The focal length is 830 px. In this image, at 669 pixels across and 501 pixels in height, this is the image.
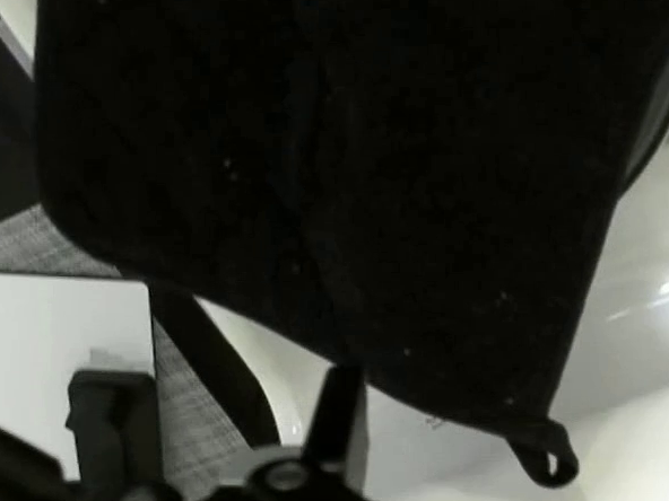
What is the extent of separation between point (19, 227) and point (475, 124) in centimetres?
43.5

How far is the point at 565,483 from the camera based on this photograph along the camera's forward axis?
49.1cm

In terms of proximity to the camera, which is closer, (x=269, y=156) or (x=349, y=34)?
(x=349, y=34)

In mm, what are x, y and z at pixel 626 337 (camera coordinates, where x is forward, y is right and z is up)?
(450, 164, -49)

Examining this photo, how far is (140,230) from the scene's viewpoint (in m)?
0.273

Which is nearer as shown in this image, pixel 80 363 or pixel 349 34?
pixel 349 34

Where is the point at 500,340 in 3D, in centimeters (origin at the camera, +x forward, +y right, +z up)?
(25.5, 5.2, -2.8)

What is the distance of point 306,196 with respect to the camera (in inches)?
10.07

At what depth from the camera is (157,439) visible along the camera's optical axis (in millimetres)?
651

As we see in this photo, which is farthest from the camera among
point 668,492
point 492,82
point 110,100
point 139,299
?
point 139,299

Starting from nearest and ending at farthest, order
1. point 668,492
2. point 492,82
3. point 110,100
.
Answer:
1. point 492,82
2. point 110,100
3. point 668,492

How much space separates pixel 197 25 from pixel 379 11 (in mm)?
53

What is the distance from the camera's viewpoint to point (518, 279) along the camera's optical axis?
0.248m

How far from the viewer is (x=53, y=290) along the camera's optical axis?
610mm

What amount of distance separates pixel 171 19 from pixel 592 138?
122 millimetres

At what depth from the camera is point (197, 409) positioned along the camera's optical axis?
2.136 ft

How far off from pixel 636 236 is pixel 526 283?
0.659ft

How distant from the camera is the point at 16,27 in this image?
14.13 inches

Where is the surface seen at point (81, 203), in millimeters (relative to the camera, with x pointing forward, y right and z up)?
(270, -77, 14)

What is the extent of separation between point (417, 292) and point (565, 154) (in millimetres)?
61

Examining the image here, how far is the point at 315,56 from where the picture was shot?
238 millimetres

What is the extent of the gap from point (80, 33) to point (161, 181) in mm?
47

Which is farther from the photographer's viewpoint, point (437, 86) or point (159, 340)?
point (159, 340)
